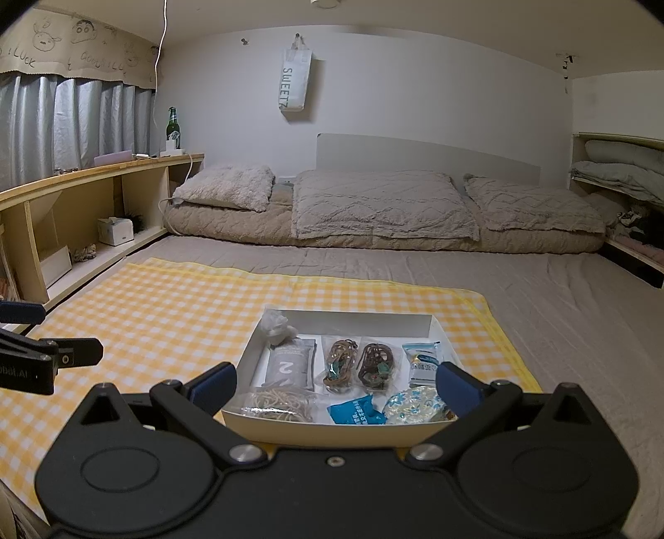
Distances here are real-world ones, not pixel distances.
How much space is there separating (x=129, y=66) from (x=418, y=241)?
1491mm

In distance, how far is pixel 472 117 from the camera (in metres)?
1.24

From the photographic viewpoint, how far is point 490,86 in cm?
115.3

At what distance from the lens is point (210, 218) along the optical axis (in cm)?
106.6

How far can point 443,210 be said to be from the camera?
1.10m

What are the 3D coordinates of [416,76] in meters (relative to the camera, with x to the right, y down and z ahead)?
(0.363, -0.984, 1.161)

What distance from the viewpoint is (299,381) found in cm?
42.2

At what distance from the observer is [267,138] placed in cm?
130.3

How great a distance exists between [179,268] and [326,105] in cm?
97.5

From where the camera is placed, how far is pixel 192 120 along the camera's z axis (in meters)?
1.24

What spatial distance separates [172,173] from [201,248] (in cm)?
46.2

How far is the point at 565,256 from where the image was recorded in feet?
3.49

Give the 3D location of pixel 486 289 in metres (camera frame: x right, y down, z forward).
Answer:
(0.413, 0.006, 0.799)

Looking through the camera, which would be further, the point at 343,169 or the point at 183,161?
the point at 343,169

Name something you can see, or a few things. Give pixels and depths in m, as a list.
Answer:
- bed (540, 315): 0.661 m
- blue sachet (357, 413): 0.370 m
- floral pouch (415, 409): 0.356 m
- snack packet (423, 361): 0.469 m
- grey pack (291, 365): 0.449 m

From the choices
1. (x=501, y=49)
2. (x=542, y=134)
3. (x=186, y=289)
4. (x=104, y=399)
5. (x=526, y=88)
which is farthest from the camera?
(x=542, y=134)

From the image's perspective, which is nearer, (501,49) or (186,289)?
(186,289)

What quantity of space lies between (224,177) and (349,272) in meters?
0.66
